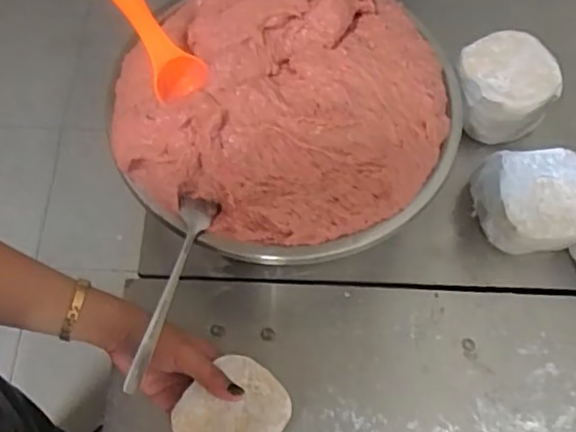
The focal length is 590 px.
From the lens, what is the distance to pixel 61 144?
5.053ft

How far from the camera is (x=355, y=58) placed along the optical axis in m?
0.45

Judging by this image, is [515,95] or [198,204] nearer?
[198,204]

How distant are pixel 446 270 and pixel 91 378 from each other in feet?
3.29

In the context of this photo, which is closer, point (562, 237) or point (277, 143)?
point (277, 143)

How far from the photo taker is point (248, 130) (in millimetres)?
422

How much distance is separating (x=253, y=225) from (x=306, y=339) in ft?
0.49

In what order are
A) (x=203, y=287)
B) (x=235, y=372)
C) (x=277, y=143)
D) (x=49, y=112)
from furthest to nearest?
(x=49, y=112)
(x=203, y=287)
(x=235, y=372)
(x=277, y=143)

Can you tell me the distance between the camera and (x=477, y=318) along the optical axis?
547 mm

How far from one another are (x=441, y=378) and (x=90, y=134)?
4.082ft

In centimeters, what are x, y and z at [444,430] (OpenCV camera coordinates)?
(13.2, 18.2, 51.0)

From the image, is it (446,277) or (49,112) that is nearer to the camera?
(446,277)

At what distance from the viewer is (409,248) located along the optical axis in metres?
0.57

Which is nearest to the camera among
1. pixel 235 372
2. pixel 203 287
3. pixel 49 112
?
pixel 235 372

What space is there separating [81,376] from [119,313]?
939mm

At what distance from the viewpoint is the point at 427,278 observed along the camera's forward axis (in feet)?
1.85

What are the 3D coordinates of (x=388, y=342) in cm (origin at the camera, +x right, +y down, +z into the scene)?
(8.9, 11.3, 53.7)

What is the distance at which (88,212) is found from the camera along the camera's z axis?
1442 mm

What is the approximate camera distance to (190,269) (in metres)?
0.57

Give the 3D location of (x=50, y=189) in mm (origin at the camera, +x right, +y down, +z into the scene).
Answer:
(-620, -70, 1499)

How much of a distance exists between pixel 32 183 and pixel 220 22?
1.23m

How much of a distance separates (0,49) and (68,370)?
1.00 meters

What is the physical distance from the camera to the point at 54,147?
5.070 ft
